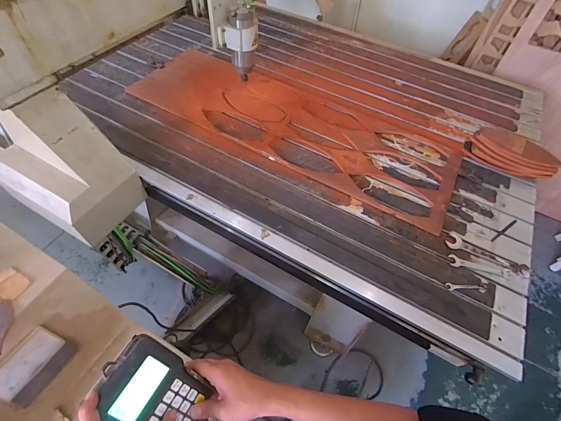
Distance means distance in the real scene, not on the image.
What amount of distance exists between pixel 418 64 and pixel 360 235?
45.16 inches

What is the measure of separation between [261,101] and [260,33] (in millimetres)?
583

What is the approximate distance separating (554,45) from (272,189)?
196.4 centimetres

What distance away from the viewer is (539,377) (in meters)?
1.466

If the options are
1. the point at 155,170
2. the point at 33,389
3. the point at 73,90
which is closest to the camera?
the point at 33,389

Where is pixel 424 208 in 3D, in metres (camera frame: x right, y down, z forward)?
(0.498, -0.006, 1.052)

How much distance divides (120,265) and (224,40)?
3.539 ft

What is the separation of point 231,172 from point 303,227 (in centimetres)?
34.5

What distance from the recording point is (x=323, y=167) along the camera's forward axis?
3.830 ft

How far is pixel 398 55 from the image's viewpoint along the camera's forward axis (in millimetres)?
1642

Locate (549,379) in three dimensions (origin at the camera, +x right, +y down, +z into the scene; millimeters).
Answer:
(1298, 817, 1464)

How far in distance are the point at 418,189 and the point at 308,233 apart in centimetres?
45.5

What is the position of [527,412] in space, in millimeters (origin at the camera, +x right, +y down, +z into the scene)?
(1127, 924, 1387)

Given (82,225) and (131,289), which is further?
(131,289)

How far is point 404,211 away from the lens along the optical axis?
1.045 m

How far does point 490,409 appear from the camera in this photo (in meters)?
1.385

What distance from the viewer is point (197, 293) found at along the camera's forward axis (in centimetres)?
156.9

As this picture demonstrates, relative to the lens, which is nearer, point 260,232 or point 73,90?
point 260,232

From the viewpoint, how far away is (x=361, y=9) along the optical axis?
2430mm

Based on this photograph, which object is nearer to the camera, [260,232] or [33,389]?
[33,389]

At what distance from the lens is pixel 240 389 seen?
1.383ft

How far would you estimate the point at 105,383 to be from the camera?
37.1cm

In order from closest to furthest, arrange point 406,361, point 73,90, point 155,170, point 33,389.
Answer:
point 33,389, point 155,170, point 73,90, point 406,361
